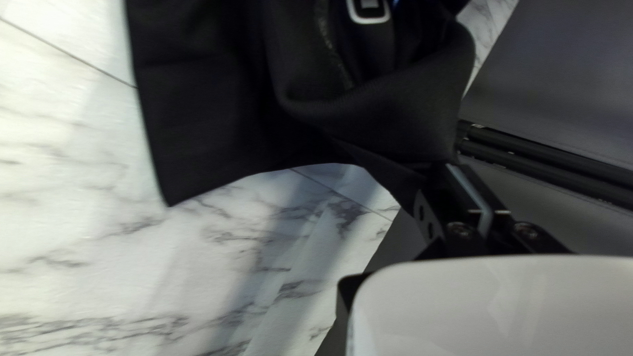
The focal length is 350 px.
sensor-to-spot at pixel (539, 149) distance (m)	0.441
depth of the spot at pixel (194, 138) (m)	0.247
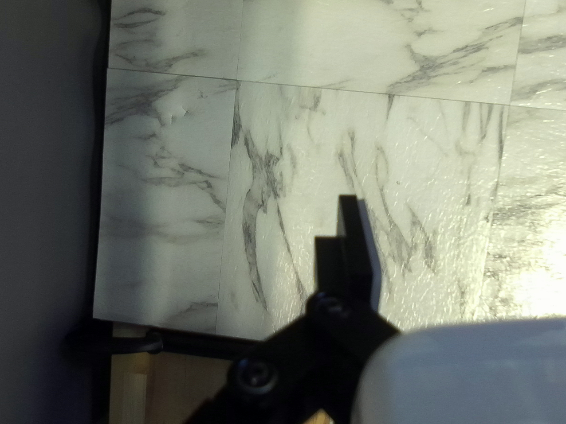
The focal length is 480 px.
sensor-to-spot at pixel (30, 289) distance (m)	0.516
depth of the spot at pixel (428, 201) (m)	0.546
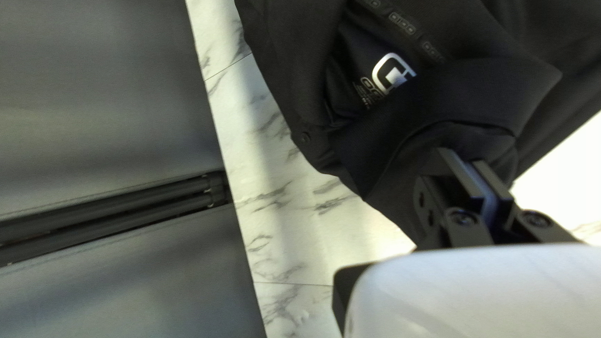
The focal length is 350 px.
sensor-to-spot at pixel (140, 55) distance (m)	0.494
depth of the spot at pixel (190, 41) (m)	0.534
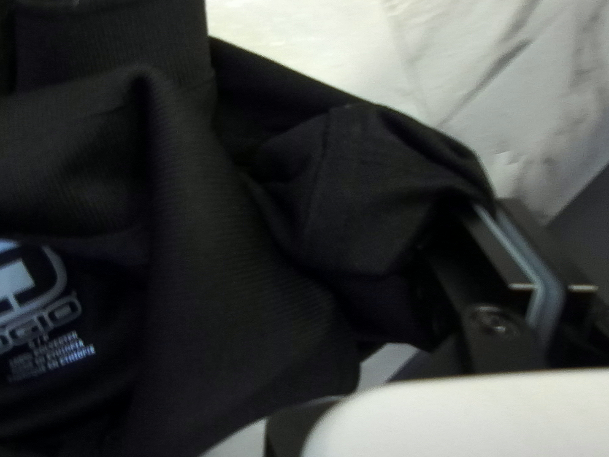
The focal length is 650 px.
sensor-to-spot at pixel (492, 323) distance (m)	0.118
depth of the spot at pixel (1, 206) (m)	0.157
